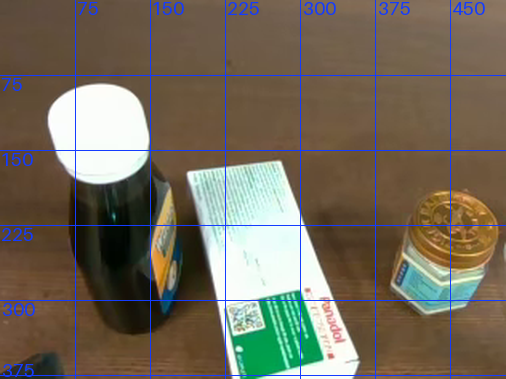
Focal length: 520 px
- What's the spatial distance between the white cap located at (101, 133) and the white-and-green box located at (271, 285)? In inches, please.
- 3.8 inches
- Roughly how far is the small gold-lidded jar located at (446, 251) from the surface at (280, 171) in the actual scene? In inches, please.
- 3.9 inches
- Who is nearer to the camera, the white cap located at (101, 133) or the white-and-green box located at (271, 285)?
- the white cap
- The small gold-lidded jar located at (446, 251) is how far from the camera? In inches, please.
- 8.5 inches
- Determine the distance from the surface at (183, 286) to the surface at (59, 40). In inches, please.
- 9.8 inches
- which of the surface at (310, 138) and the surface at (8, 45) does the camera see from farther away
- the surface at (8, 45)
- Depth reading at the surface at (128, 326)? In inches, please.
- 9.4 inches
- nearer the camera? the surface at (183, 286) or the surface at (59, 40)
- the surface at (183, 286)
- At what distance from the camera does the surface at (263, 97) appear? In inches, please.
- 14.6 inches
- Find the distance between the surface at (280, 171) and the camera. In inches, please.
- 11.0 inches
